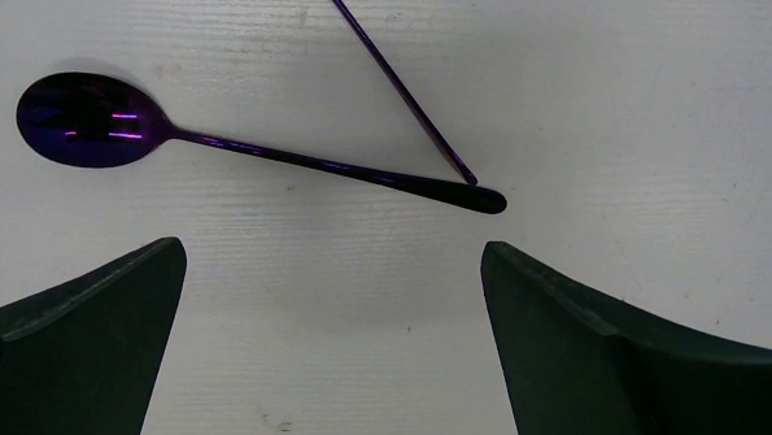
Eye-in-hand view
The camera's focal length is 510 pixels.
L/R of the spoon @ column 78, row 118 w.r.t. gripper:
Left
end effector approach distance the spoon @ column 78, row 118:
0.06 m
